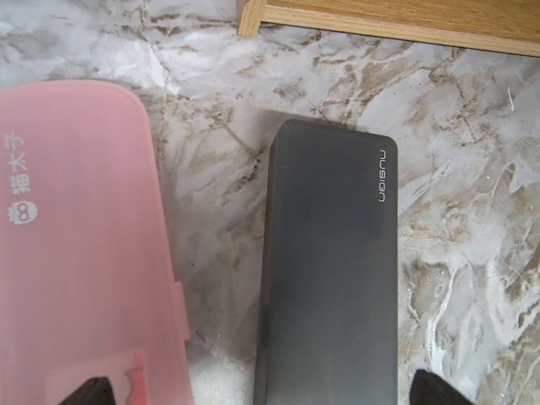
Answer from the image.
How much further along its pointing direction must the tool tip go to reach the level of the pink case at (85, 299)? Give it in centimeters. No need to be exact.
Approx. 4 centimeters.
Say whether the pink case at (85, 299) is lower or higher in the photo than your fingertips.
The pink case at (85, 299) is higher in the photo.
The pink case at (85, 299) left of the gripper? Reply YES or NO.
YES
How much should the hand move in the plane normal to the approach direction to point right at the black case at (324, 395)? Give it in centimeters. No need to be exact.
The gripper should go 3 centimeters right and 5 centimeters down.
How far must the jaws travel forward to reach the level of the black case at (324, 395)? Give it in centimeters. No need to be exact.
Around 3 centimeters forward.
